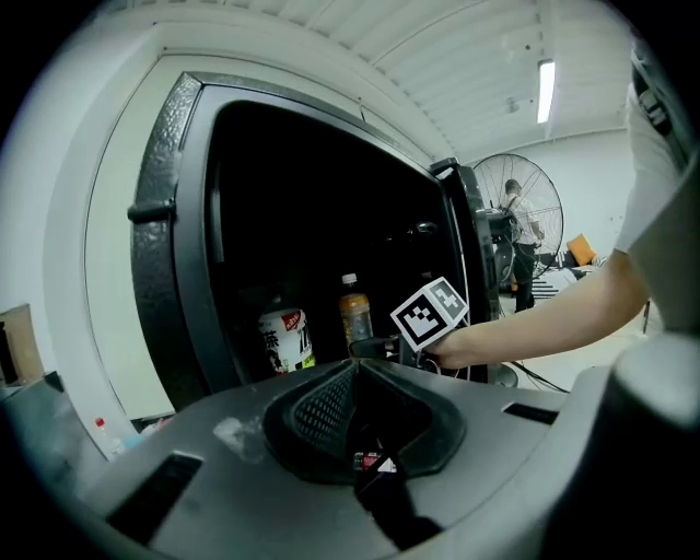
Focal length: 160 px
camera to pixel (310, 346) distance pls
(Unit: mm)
267
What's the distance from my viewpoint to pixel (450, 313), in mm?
201
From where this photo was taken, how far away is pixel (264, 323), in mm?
228
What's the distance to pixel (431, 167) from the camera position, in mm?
232
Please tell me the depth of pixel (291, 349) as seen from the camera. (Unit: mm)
234
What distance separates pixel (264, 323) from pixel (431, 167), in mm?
369
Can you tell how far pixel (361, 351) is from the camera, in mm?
282
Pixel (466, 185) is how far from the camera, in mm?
228
